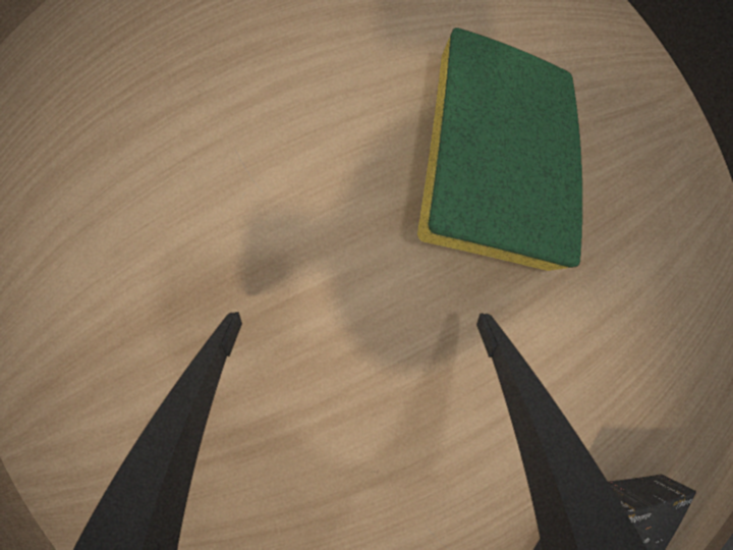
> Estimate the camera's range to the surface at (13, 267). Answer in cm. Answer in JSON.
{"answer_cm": 12.1}
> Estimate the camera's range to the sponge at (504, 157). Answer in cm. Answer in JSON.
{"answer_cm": 12.1}
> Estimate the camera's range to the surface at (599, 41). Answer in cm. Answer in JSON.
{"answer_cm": 16.4}
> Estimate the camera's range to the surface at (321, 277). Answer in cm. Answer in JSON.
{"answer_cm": 13.7}
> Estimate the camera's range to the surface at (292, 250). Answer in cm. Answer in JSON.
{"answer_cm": 13.6}
